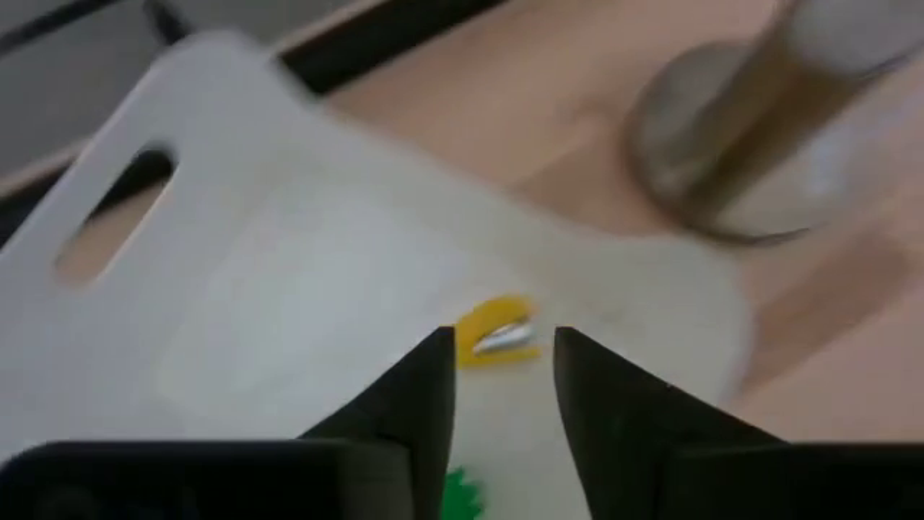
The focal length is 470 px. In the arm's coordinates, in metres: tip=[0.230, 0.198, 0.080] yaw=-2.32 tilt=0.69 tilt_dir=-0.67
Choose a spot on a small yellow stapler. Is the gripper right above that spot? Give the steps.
Small yellow stapler: pixel (495, 332)
Going straight down, the gripper lands at: (504, 381)
Gap right in the image ~ -0.004 m
Gap up in the image ~ 0.020 m
Image right, in the arm's axes = (cos(yaw), sin(yaw)) = (cos(-2.32), sin(-2.32)) = (-0.681, -0.732)
Image up, in the arm's axes = (-sin(yaw), cos(yaw)) = (0.732, -0.681)
Move = gap right * image right + gap up * image up = -0.004 * (-0.681, -0.732) + 0.020 * (0.732, -0.681) = (0.017, -0.011) m
New position = tip + move = (0.230, 0.198) + (0.017, -0.011) = (0.247, 0.187) m
Length of the move = sqrt(0.017**2 + (-0.011)**2) = 0.02025 m
Lined up (within 0.02 m)? 0.02025 >= 0.02, so no
